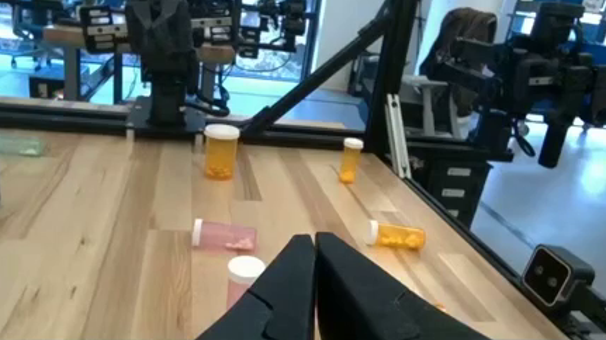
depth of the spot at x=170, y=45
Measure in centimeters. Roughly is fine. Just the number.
53

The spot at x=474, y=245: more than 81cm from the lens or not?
no

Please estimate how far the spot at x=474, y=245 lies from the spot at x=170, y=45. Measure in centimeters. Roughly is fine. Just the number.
43

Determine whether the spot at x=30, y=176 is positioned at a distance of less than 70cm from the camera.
yes

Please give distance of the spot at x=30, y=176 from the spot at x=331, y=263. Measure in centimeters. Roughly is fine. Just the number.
56

